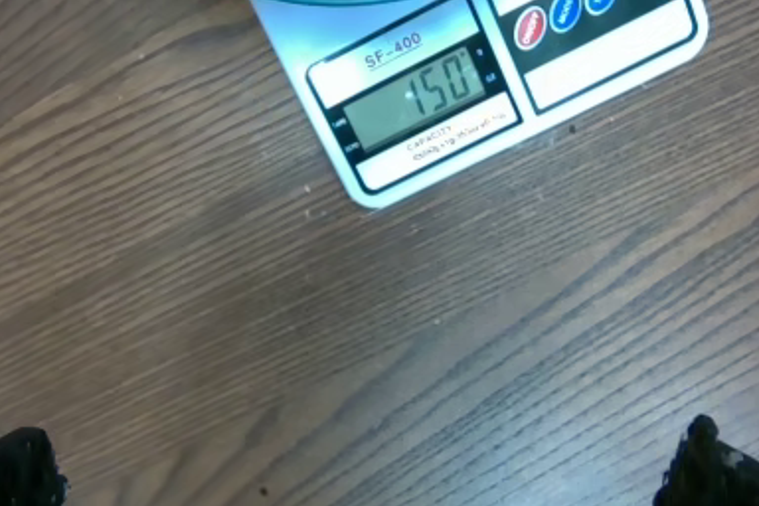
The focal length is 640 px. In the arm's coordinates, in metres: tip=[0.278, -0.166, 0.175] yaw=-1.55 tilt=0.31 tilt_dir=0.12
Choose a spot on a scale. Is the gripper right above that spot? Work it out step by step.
Scale: at (435, 76)
Going straight down, the gripper lands at: (387, 255)
Gap right in the image ≈ 0.019 m
Gap up in the image ≈ 0.074 m
Image right, in the arm's axes = (cos(yaw), sin(yaw)) = (cos(-1.55), sin(-1.55)) = (0.021, -1.000)
Image up, in the arm's axes = (-sin(yaw), cos(yaw)) = (1.000, 0.021)
Move = gap right · image right + gap up · image up = 0.019 · (0.021, -1.000) + 0.074 · (1.000, 0.021) = (0.074, -0.017) m
Goal = tip + move = (0.278, -0.166) + (0.074, -0.017) = (0.352, -0.183) m
Length of the move = √(0.074² + (-0.017)²) = 0.076 m
Lined up (within 0.02 m)? 0.076 ≥ 0.02, so no
